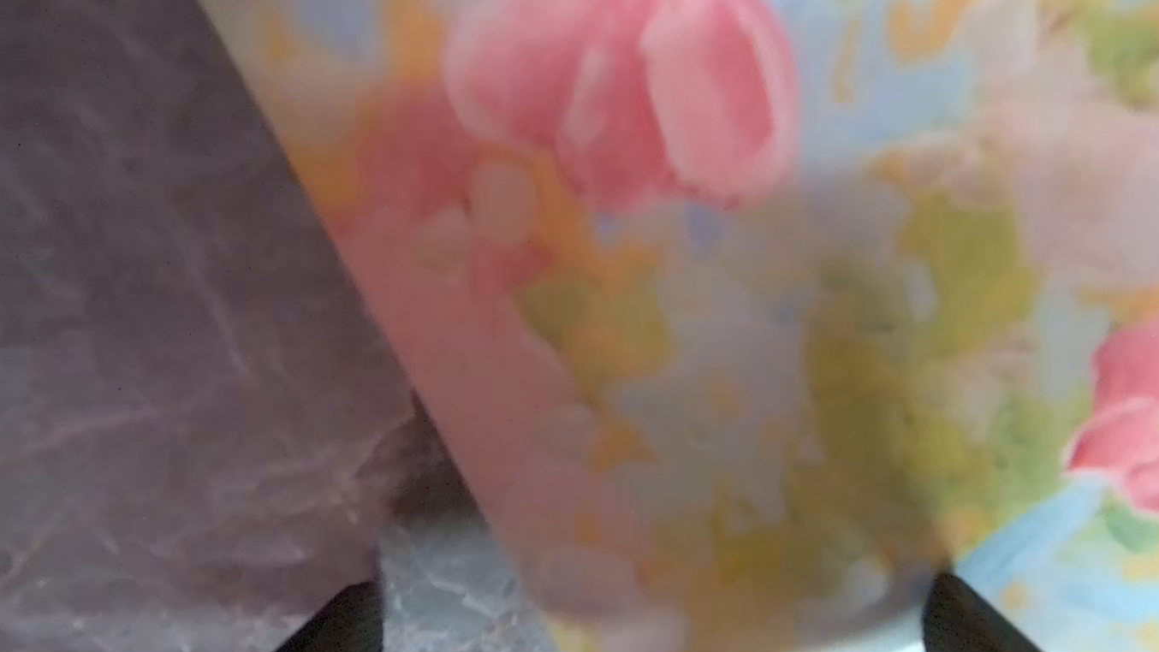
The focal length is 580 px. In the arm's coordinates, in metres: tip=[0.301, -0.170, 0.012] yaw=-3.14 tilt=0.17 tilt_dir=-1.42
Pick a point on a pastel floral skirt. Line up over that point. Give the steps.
Pastel floral skirt: at (882, 146)
Where the gripper would land: (645, 601)
Offset right in the picture ≈ 0.029 m
Offset up in the picture ≈ 0.071 m
Picture right, in the arm's axes = (cos(yaw), sin(yaw)) = (cos(-3.14), sin(-3.14)) = (-1.000, -0.002)
Picture up, in the arm's axes = (-sin(yaw), cos(yaw)) = (0.002, -1.000)
Move = offset right × picture right + offset up × picture up = 0.029 × (-1.000, -0.002) + 0.071 × (0.002, -1.000) = (-0.029, -0.071) m
Goal = tip + move = (0.301, -0.170) + (-0.029, -0.071) = (0.272, -0.241) m
Length of the move = √((-0.029)² + (-0.071)²) = 0.077 m
Already lined up (within 0.02 m)? 0.077 ≥ 0.02, so no
